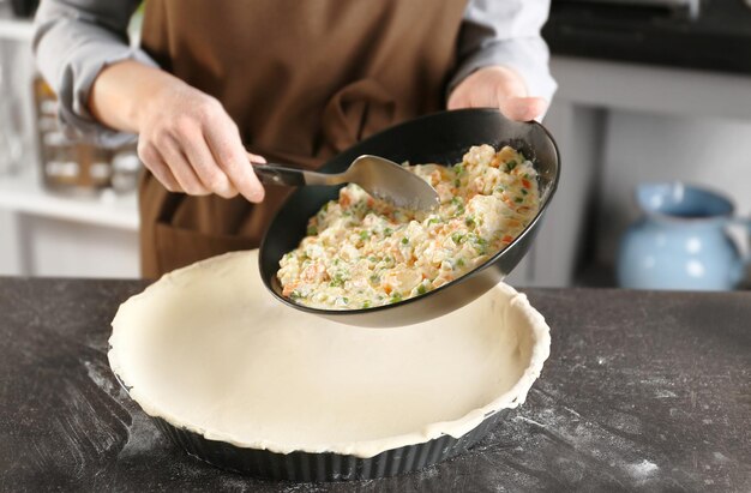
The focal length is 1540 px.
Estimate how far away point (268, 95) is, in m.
1.347
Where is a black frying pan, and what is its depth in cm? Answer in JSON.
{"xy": [421, 150], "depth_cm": 119.2}
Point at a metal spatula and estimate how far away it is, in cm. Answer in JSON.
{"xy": [366, 176], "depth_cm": 114.8}
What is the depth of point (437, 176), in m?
1.150
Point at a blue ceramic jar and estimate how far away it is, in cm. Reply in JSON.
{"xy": [679, 241], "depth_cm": 183.1}
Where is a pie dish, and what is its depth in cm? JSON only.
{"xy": [317, 377], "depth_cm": 108.9}
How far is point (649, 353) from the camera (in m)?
1.162
